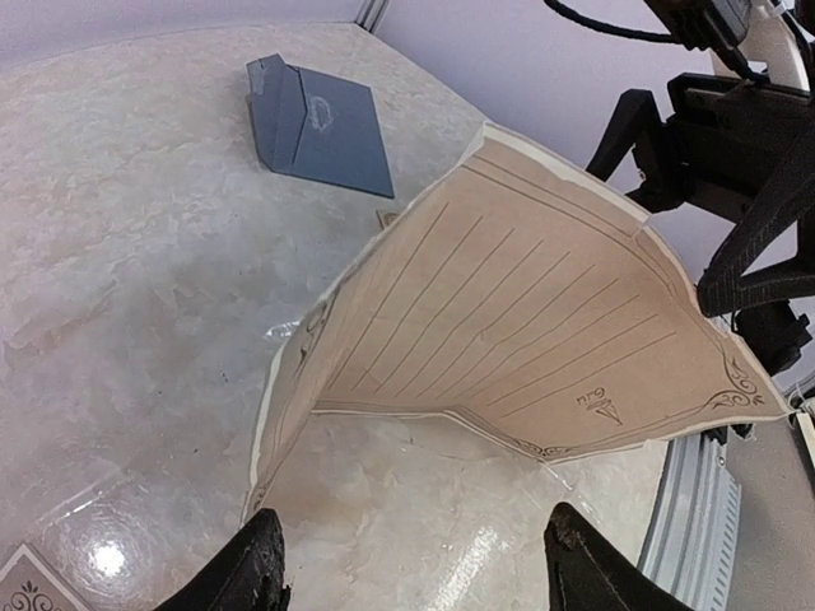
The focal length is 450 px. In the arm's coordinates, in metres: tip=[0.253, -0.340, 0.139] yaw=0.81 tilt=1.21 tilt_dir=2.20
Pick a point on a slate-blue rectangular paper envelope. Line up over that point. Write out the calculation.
Slate-blue rectangular paper envelope: at (320, 121)
Where the gripper would land: (296, 576)
Offset right in the picture ≈ -0.040 m (measured parallel to the ground, though from here the point appears right of the landing spot)
Offset up in the picture ≈ 0.387 m
Picture right, in the arm's axes = (cos(yaw), sin(yaw)) = (cos(0.81), sin(0.81)) = (0.689, 0.724)
Picture up, in the arm's axes = (-sin(yaw), cos(yaw)) = (-0.724, 0.689)
Move = offset right · picture right + offset up · picture up = -0.040 · (0.689, 0.724) + 0.387 · (-0.724, 0.689) = (-0.308, 0.238) m
Target = tip + move = (0.253, -0.340) + (-0.308, 0.238) = (-0.055, -0.102) m
Distance to move = √((-0.308)² + 0.238²) = 0.389 m
Lined up before moving (within 0.02 m)? 0.389 ≥ 0.02, so no
